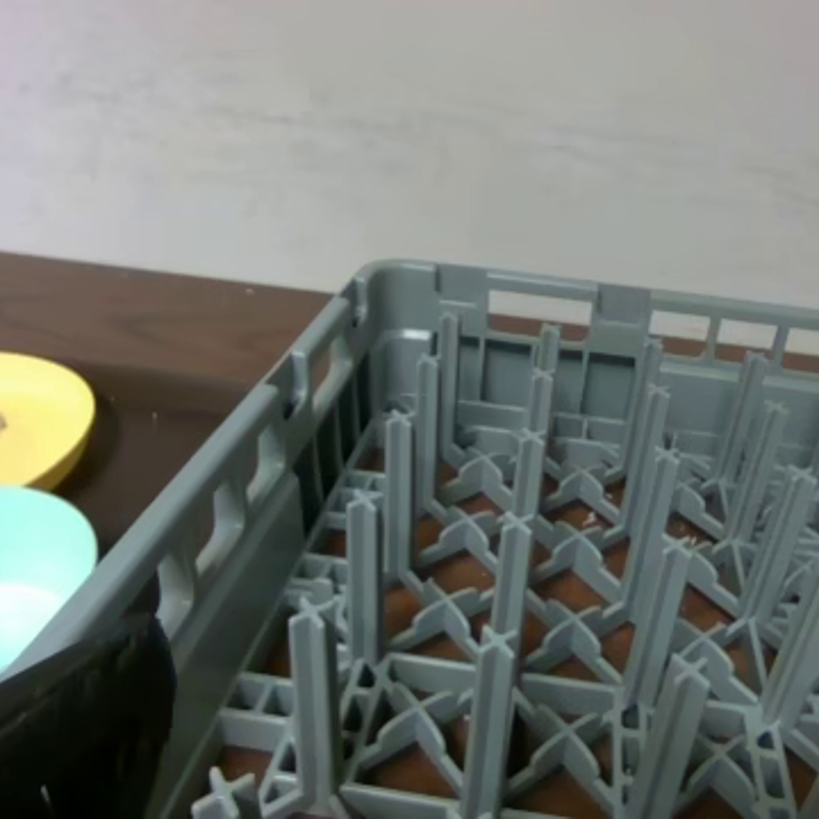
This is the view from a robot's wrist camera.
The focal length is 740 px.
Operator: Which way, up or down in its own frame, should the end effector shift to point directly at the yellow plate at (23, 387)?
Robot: down
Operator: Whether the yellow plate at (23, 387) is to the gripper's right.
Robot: no
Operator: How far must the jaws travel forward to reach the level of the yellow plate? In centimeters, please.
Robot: roughly 31.7cm
